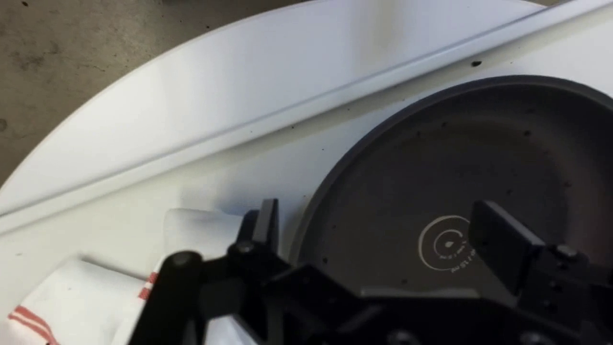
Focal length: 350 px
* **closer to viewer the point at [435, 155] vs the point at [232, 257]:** point at [232, 257]
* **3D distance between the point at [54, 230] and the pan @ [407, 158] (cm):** 30.0
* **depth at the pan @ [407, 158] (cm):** 30.0
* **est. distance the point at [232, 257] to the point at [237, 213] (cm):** 19.6
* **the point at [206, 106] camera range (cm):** 27.1
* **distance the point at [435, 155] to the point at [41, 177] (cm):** 31.8
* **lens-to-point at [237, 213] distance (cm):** 30.3
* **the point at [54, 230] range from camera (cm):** 29.0
